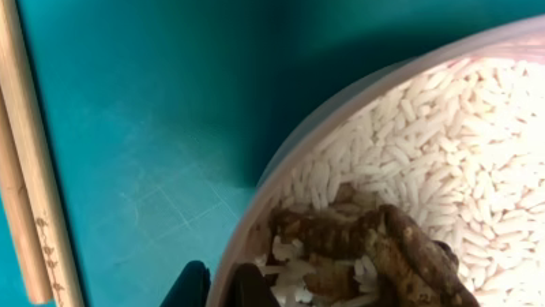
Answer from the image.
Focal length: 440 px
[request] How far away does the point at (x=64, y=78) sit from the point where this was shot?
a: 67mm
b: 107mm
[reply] b
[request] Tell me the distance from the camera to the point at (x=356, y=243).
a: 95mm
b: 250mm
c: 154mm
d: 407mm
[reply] a
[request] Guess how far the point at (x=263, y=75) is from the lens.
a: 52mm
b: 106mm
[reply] b
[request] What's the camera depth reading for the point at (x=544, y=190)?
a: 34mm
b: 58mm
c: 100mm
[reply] c
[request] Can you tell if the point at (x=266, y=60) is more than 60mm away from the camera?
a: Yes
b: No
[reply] a
